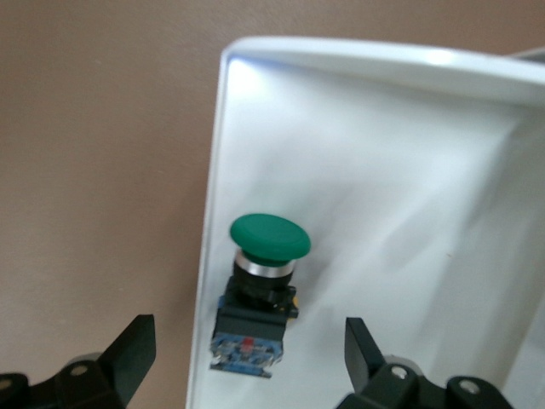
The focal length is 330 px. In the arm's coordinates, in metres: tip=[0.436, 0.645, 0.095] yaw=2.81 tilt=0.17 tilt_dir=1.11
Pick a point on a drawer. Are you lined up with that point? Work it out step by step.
Drawer: pixel (383, 170)
Going straight down, the gripper lands at: (252, 325)
Offset right in the picture ≈ 0.063 m
Offset up in the picture ≈ 0.076 m
Picture right, in the arm's axes = (cos(yaw), sin(yaw)) = (cos(2.81), sin(2.81)) = (-0.946, 0.326)
Picture up, in the arm's axes = (-sin(yaw), cos(yaw)) = (-0.326, -0.946)
Move = offset right × picture right + offset up × picture up = 0.063 × (-0.946, 0.326) + 0.076 × (-0.326, -0.946) = (-0.084, -0.051) m
New position = tip + move = (0.436, 0.645) + (-0.084, -0.051) = (0.352, 0.594) m
Distance to move = √((-0.084)² + (-0.051)²) = 0.098 m
Lined up (within 0.02 m)? 0.098 ≥ 0.02, so no
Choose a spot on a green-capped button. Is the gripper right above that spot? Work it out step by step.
Green-capped button: pixel (268, 237)
Going straight down, the gripper lands at: (252, 325)
Offset right in the picture ≈ 0.009 m
Offset up in the picture ≈ 0.048 m
Picture right, in the arm's axes = (cos(yaw), sin(yaw)) = (cos(2.81), sin(2.81)) = (-0.946, 0.326)
Picture up, in the arm's axes = (-sin(yaw), cos(yaw)) = (-0.326, -0.946)
Move = offset right × picture right + offset up × picture up = 0.009 × (-0.946, 0.326) + 0.048 × (-0.326, -0.946) = (-0.024, -0.042) m
New position = tip + move = (0.436, 0.645) + (-0.024, -0.042) = (0.412, 0.603) m
Distance to move = √((-0.024)² + (-0.042)²) = 0.048 m
Lined up (within 0.02 m)? 0.048 ≥ 0.02, so no
